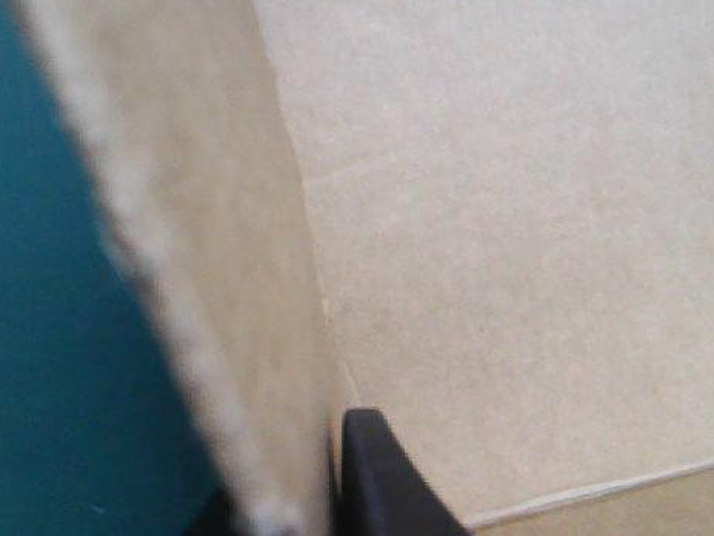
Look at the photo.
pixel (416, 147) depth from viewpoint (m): 0.17
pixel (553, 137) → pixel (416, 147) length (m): 0.03
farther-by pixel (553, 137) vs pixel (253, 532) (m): 0.09
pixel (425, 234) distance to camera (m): 0.18
